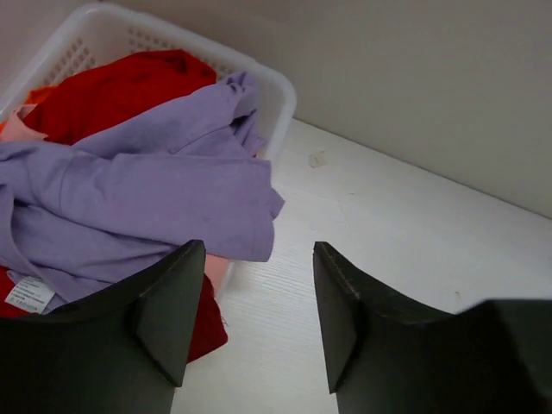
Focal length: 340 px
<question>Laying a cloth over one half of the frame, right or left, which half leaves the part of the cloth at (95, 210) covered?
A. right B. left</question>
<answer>B. left</answer>
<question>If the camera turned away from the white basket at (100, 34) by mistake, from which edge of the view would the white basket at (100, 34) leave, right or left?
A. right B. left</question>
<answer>B. left</answer>
